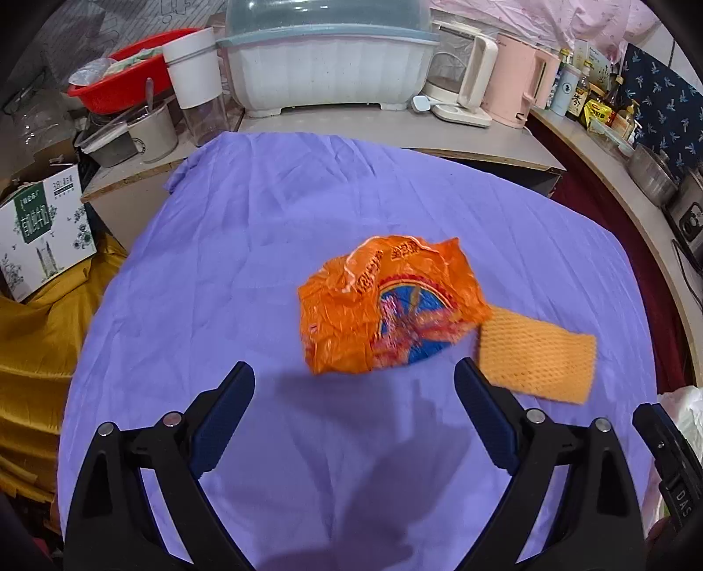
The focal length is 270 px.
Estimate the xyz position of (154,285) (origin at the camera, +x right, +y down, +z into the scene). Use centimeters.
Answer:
(-17.5, 0.0, 19.3)

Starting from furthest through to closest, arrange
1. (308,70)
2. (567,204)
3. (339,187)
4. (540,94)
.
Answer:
(567,204) > (540,94) > (308,70) > (339,187)

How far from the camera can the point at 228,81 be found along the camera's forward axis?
1.116ft

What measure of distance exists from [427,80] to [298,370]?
2.028 feet

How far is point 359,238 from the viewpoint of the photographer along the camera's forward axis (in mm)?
232

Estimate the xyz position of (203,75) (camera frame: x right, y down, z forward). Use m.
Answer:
(-0.218, -0.307, 0.258)

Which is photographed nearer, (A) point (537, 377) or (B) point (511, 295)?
(A) point (537, 377)

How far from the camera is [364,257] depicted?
0.174 metres

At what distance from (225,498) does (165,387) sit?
0.295ft

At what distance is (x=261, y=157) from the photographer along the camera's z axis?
288 millimetres

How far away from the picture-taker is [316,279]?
19.4cm

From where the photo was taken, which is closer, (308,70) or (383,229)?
(383,229)

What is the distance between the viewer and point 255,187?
258 mm

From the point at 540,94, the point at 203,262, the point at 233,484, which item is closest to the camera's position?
the point at 233,484

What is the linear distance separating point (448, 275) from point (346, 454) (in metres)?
0.143

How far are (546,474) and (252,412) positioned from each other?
16.3cm

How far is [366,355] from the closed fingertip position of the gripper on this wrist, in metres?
0.038

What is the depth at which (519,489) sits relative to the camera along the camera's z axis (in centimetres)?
4.0

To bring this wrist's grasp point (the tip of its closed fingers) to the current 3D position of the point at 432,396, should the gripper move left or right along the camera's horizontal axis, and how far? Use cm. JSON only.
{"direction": "right", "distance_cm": 5.5}

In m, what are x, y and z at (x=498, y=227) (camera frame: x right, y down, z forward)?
(0.158, -0.062, 0.257)

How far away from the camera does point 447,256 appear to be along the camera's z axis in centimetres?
19.1

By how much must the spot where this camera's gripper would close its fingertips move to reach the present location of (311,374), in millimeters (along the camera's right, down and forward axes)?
(-27, 24, 40)

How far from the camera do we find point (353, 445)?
0.490 feet

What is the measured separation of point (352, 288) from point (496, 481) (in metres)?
0.176

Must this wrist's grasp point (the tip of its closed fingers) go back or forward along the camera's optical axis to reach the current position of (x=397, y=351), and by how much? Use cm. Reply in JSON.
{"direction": "forward", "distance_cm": 4.4}

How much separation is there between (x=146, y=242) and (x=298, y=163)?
0.621 feet

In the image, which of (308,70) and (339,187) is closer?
(339,187)
